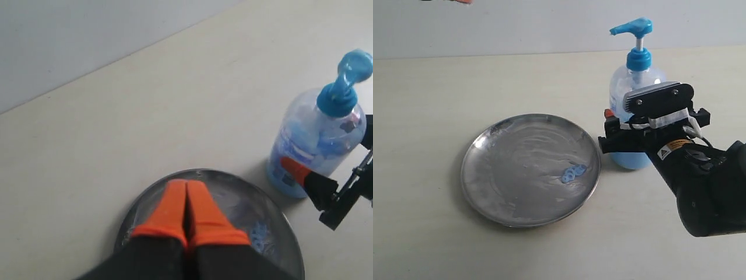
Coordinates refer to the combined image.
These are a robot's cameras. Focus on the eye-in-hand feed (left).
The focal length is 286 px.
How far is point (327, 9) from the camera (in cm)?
71.5
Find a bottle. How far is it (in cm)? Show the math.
Pixel: (314, 140)
Edge pixels: (298, 96), (353, 149)
Apparent size = sqrt((353 - 298)^2 + (149 - 96)^2) = 76 px
Physical size: about 8.8 cm
Distance = focal length * physical size / apparent size = 286 * 8.8 / 76 = 33.1 cm
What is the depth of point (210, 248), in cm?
7.2
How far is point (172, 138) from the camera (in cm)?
50.4
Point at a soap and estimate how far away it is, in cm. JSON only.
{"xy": [258, 237], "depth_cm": 42.0}
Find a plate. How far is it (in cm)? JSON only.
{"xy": [233, 181], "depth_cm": 45.4}
